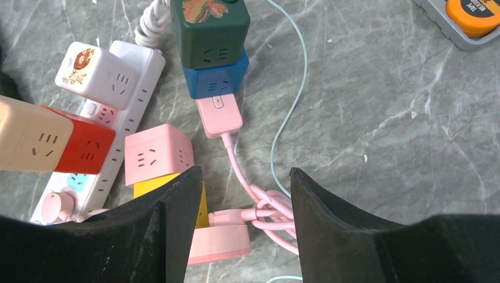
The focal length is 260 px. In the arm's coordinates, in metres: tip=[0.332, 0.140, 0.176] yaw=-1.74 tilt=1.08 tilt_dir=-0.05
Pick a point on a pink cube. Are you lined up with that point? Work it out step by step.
Pink cube: at (158, 147)
Spot straight below the gripper: (282, 181)
Offset right in the image ≈ -0.125 m
Offset up in the image ≈ 0.035 m
Image right, in the arm's axes = (cos(yaw), sin(yaw)) = (cos(-1.74), sin(-1.74)) = (-0.168, -0.986)
Image up, in the arm's axes = (-sin(yaw), cos(yaw)) = (0.986, -0.168)
Move = offset right · image right + offset up · image up = -0.125 · (-0.168, -0.986) + 0.035 · (0.986, -0.168) = (0.056, 0.117) m
New position = tip + move = (0.332, 0.140) + (0.056, 0.117) = (0.388, 0.257) m
Length of the move = √(0.056² + 0.117²) = 0.130 m
Lined up (within 0.02 m)? 0.130 ≥ 0.02, so no
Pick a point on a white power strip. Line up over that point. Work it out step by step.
White power strip: at (87, 187)
Spot straight below the gripper: (282, 181)
Offset right in the image ≈ -0.235 m
Offset up in the image ≈ -0.006 m
Image right, in the arm's axes = (cos(yaw), sin(yaw)) = (cos(-1.74), sin(-1.74)) = (-0.168, -0.986)
Image up, in the arm's axes = (-sin(yaw), cos(yaw)) = (0.986, -0.168)
Move = offset right · image right + offset up · image up = -0.235 · (-0.168, -0.986) + (-0.006) · (0.986, -0.168) = (0.034, 0.233) m
New position = tip + move = (0.332, 0.140) + (0.034, 0.233) = (0.366, 0.373) m
Length of the move = √(0.034² + 0.233²) = 0.235 m
Lined up before the move (within 0.02 m)? 0.235 ≥ 0.02, so no
